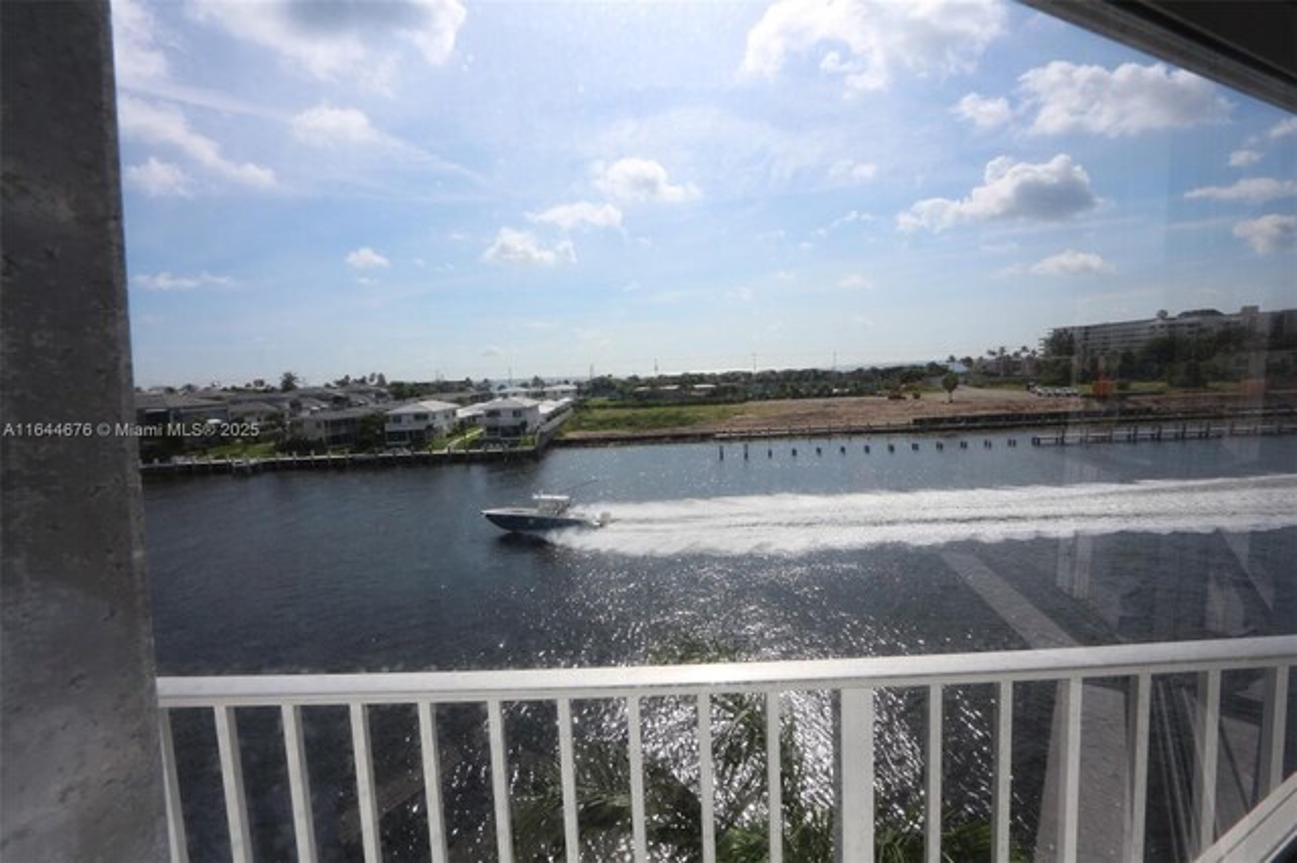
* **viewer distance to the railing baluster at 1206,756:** 3.030 m.
